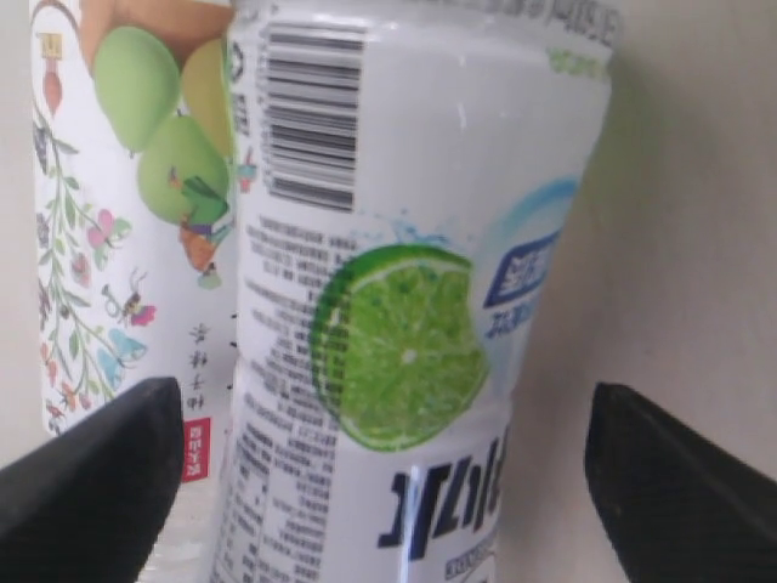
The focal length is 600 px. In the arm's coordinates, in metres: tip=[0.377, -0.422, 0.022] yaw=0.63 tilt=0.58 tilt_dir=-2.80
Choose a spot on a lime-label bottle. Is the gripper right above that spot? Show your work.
Lime-label bottle: pixel (401, 354)
Where the gripper would land: (394, 423)
Offset right in the picture: about 0.011 m
Offset up in the picture: about 0.022 m
Picture right, in the arm's axes = (cos(yaw), sin(yaw)) = (cos(0.63), sin(0.63)) = (0.808, 0.589)
Picture up, in the arm's axes = (-sin(yaw), cos(yaw)) = (-0.589, 0.808)
Move = offset right * picture right + offset up * picture up = 0.011 * (0.808, 0.589) + 0.022 * (-0.589, 0.808) = (-0.004, 0.024) m
New position = tip + move = (0.377, -0.422) + (-0.004, 0.024) = (0.373, -0.398) m
Length of the move = sqrt((-0.004)^2 + 0.024^2) = 0.024 m
Lined up (within 0.02 m)? 0.024 >= 0.02, so no
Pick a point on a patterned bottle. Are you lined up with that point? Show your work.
Patterned bottle: pixel (108, 207)
Where the gripper would land: (394, 423)
Offset right in the picture: about -0.062 m
Offset up in the picture: about 0.041 m
Picture right, in the arm's axes = (cos(yaw), sin(yaw)) = (cos(0.63), sin(0.63)) = (0.808, 0.589)
Picture up, in the arm's axes = (-sin(yaw), cos(yaw)) = (-0.589, 0.808)
Move = offset right * picture right + offset up * picture up = -0.062 * (0.808, 0.589) + 0.041 * (-0.589, 0.808) = (-0.074, -0.003) m
New position = tip + move = (0.377, -0.422) + (-0.074, -0.003) = (0.303, -0.425) m
Length of the move = sqrt((-0.074)^2 + (-0.003)^2) = 0.074 m
Lined up (within 0.02 m)? 0.074 >= 0.02, so no
